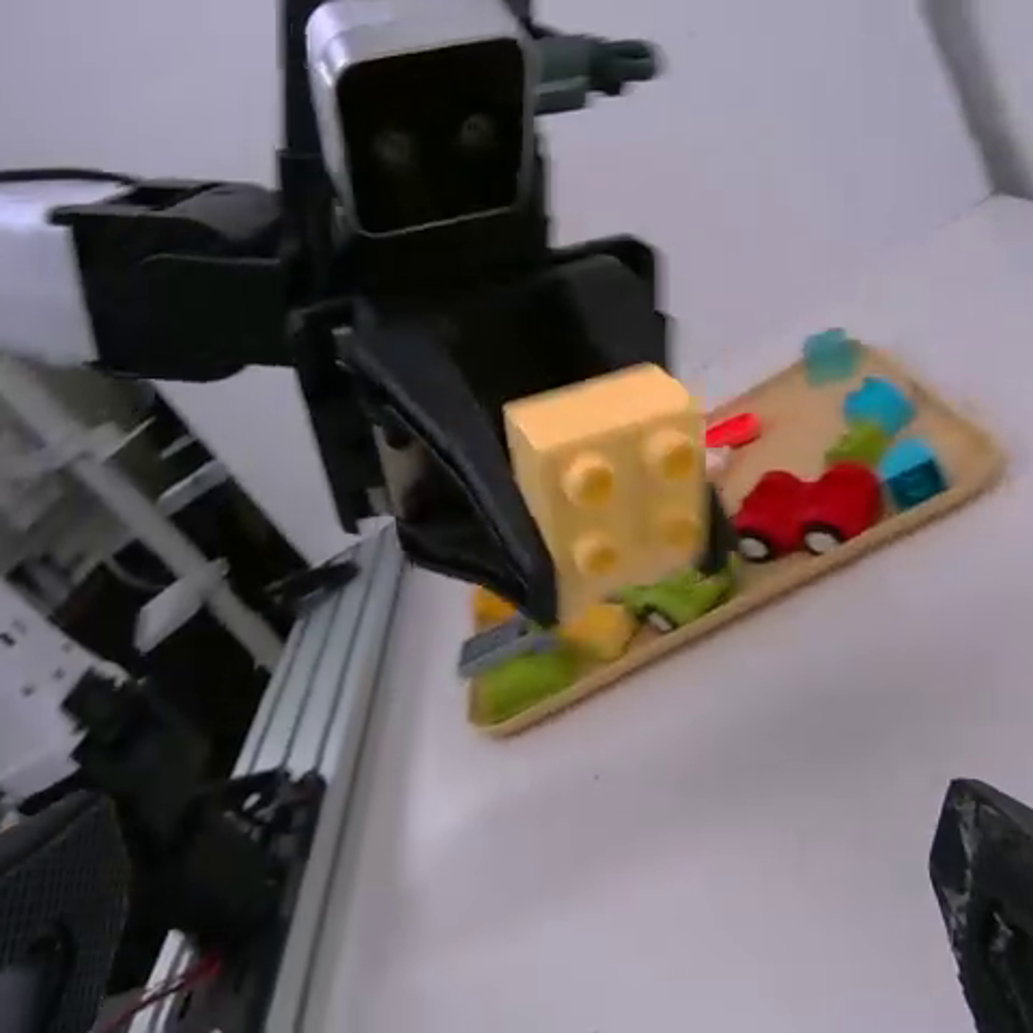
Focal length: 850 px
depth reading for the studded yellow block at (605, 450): 6in
